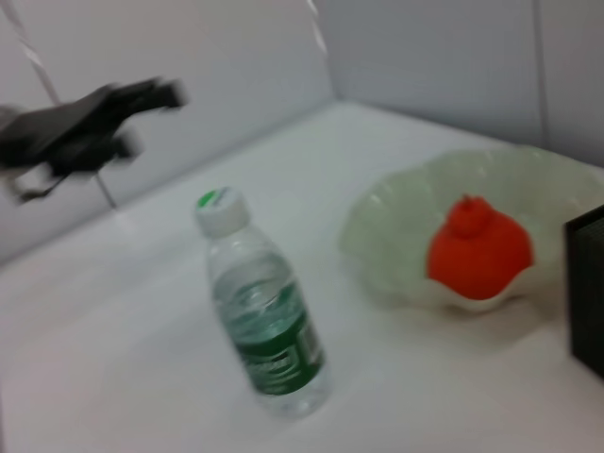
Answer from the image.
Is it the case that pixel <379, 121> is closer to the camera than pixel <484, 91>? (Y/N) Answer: N
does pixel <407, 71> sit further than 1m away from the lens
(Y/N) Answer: N
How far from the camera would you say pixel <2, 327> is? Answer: Its depth is about 0.647m.
